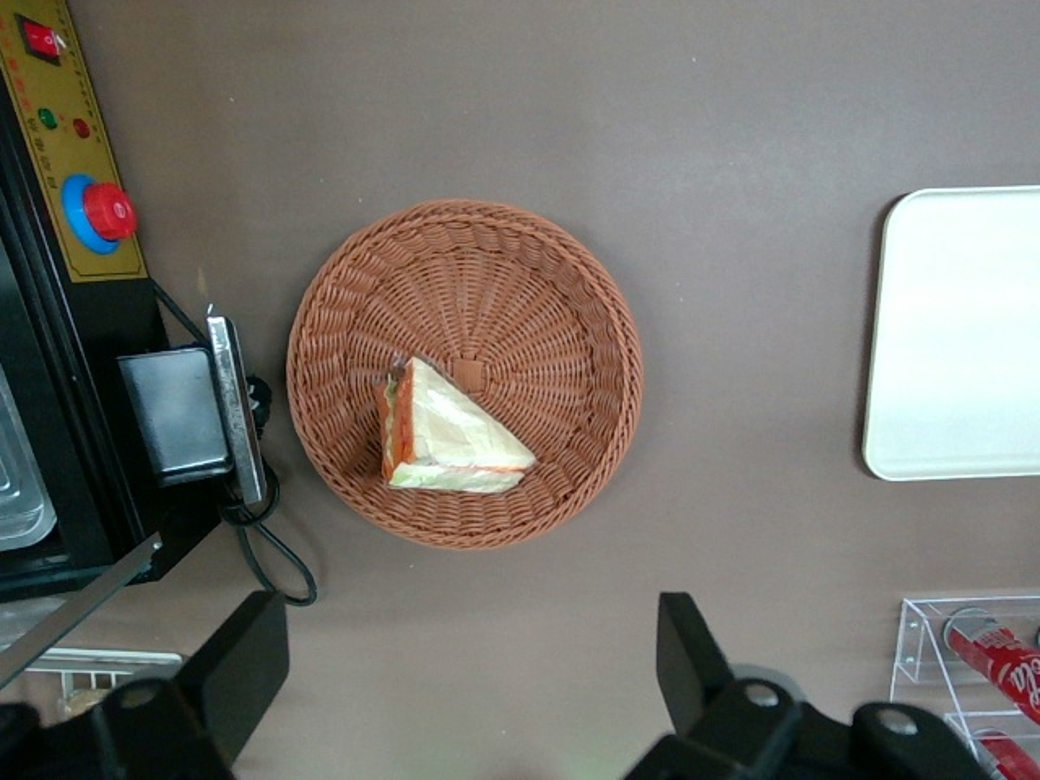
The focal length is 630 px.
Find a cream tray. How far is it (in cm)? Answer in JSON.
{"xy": [959, 342], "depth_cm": 57.3}
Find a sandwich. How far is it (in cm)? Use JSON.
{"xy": [447, 433], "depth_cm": 48.8}
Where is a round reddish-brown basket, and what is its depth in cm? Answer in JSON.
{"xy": [537, 293], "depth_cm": 54.0}
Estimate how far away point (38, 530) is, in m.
0.471
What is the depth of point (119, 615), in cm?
62.0
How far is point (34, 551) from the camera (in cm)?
47.6
